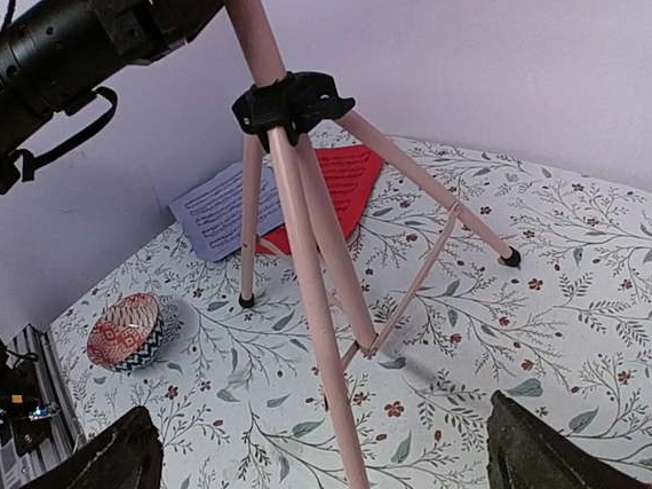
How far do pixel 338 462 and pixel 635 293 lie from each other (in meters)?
0.342

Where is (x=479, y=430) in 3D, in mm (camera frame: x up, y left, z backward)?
(-158, -131, -289)

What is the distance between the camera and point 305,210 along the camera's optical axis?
196 mm

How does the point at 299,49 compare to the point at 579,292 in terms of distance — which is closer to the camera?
the point at 579,292

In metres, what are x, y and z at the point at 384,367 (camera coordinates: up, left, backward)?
(-0.120, -0.058, -0.367)

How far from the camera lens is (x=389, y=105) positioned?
681mm

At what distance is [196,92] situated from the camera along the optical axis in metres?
0.745

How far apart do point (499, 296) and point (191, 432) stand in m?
0.356

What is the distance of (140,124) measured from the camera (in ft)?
2.234

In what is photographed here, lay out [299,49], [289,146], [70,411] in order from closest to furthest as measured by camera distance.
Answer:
1. [289,146]
2. [70,411]
3. [299,49]

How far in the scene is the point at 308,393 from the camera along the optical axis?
0.369 m

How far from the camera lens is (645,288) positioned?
0.318 m

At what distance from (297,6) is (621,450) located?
0.816 meters

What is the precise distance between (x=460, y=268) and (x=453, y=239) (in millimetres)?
52

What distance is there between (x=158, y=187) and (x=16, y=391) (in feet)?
1.590

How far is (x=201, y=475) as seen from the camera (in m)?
0.322

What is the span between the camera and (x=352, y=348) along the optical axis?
346mm

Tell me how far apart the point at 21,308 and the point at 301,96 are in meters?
0.736

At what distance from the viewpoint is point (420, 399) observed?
1.083 feet

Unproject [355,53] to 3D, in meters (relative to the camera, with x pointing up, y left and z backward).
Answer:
(0.346, -0.054, -0.650)

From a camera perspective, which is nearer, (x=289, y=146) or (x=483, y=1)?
(x=289, y=146)

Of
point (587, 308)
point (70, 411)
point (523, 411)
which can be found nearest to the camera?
point (523, 411)

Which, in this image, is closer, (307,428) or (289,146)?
(289,146)
